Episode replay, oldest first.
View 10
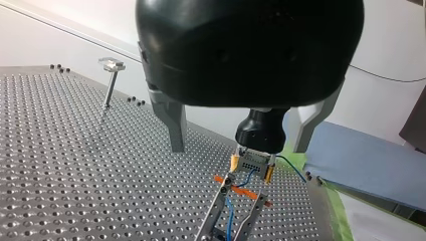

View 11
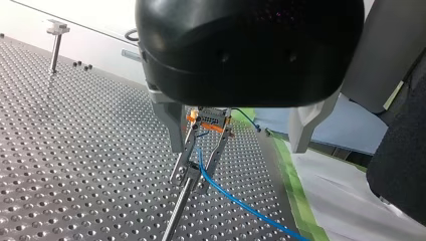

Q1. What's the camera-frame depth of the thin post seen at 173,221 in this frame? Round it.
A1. Its depth is about 1 ft.

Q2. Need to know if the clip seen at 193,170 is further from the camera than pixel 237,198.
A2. No

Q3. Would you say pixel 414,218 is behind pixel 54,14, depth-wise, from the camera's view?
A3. No

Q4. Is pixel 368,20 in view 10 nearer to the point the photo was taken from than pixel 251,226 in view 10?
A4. No

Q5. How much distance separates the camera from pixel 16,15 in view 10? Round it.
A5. 4 ft.

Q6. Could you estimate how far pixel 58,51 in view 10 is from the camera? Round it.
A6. Pixel 58,51 in view 10 sits about 4 ft away.

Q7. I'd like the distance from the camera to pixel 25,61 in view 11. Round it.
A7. Depth: 2 ft.

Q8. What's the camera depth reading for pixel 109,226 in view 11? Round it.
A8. 1 ft.

